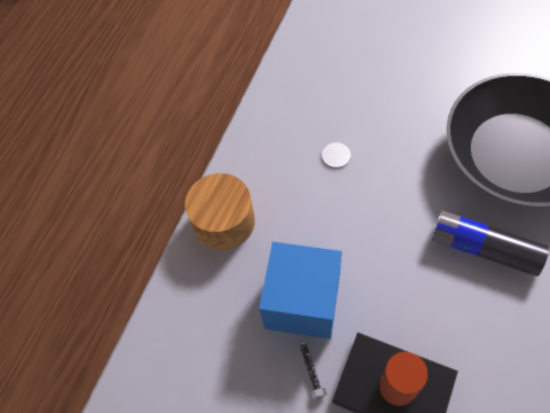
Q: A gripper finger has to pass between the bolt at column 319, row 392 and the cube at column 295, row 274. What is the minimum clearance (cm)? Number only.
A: 0.6
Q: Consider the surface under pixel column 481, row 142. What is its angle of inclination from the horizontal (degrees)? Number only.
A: 0
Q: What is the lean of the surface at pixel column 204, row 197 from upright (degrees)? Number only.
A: 90
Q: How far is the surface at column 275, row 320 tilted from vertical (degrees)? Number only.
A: 0
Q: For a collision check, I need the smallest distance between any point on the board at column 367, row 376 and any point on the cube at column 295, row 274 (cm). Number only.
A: 1.4
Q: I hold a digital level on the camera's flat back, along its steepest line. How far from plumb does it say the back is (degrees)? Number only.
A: 63
